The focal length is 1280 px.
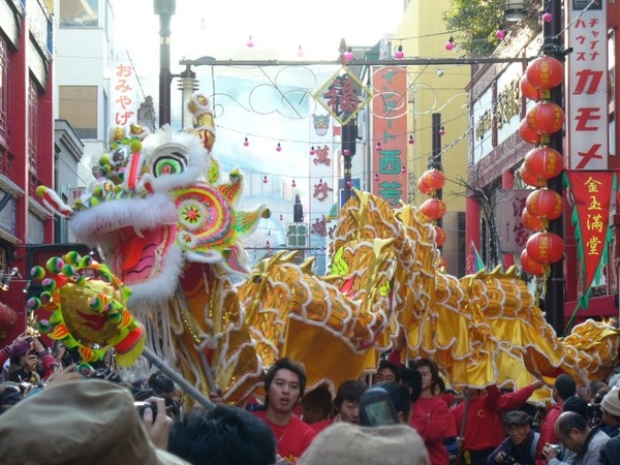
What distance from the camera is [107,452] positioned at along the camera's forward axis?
219 cm

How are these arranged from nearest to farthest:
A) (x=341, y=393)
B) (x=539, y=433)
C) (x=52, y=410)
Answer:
1. (x=52, y=410)
2. (x=341, y=393)
3. (x=539, y=433)

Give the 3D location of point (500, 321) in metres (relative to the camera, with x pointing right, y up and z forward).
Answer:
(1.85, -0.87, 12.43)

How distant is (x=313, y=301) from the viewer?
8695 millimetres

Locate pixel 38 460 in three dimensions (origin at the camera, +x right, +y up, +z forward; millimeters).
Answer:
(-455, -382, 2152)

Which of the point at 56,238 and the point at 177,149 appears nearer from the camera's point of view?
the point at 177,149

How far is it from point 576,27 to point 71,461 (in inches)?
684

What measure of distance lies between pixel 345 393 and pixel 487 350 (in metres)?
4.45

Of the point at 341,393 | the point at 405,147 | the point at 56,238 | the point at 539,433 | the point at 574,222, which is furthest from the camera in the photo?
the point at 405,147

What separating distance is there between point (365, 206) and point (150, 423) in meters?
7.23

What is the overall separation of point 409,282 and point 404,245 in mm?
355

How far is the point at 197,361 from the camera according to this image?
7.53 m

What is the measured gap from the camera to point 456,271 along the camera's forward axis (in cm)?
4147

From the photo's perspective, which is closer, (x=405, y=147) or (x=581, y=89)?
(x=581, y=89)

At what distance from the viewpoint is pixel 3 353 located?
40.9 ft

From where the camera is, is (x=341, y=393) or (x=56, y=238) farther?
(x=56, y=238)

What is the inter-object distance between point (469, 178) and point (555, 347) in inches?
896

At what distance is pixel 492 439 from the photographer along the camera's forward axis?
396 inches

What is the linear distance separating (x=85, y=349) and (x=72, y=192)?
22463 mm

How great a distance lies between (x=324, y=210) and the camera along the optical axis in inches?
2111

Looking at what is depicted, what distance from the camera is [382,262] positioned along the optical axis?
9.96 meters

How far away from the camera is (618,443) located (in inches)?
236

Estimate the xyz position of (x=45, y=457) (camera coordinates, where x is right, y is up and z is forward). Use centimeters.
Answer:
(-44, -38, 215)
